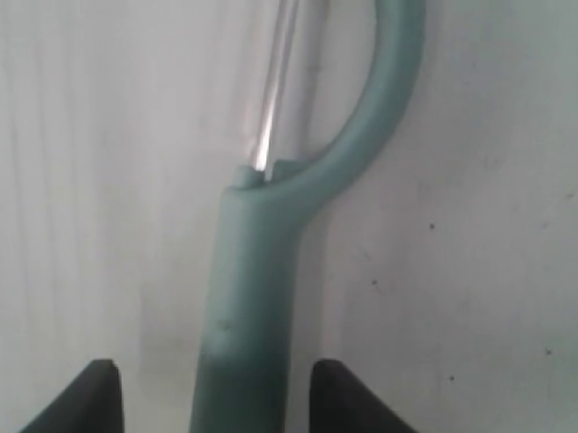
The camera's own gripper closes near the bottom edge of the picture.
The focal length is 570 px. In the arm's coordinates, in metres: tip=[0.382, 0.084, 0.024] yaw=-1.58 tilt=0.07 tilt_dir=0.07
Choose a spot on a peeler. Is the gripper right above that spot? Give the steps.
Peeler: pixel (242, 337)
Where the gripper would land: (219, 413)
Error right in the picture ~ 0.005 m
Error up in the picture ~ 0.017 m
Picture right, in the arm's axes = (cos(yaw), sin(yaw)) = (cos(-1.58), sin(-1.58)) = (-0.009, -1.000)
Picture up, in the arm's axes = (-sin(yaw), cos(yaw)) = (1.000, -0.009)
Move = error right * picture right + error up * picture up = 0.005 * (-0.009, -1.000) + 0.017 * (1.000, -0.009) = (0.017, -0.005) m
Goal = tip + move = (0.382, 0.084) + (0.017, -0.005) = (0.399, 0.079) m
Distance to move = sqrt(0.017**2 + (-0.005)**2) = 0.018 m
Lined up (within 0.02 m)? 0.018 < 0.02, so yes
